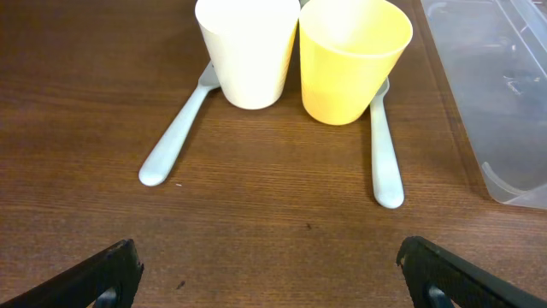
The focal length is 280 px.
### In order to align with the yellow cup near (355, 31), should the arm translate left or right?
A. right B. left
A

### Depth to the container near (489, 32), please.
A. 8.8 inches B. 6.0 inches C. 12.7 inches
C

### What is the lateral distance, with direction, from the gripper tips to the container near (489, 32)?
A. 9.9 inches left B. 9.9 inches right
B

### How far ahead, along the approach direction, is the yellow cup near (355, 31) from the gripper fingers?
A. 6.9 inches B. 9.8 inches
A

### How far laterally do the gripper fingers have to travel to be aligned with the white cup near (234, 24)?
A. 1.2 inches right B. 1.2 inches left
B

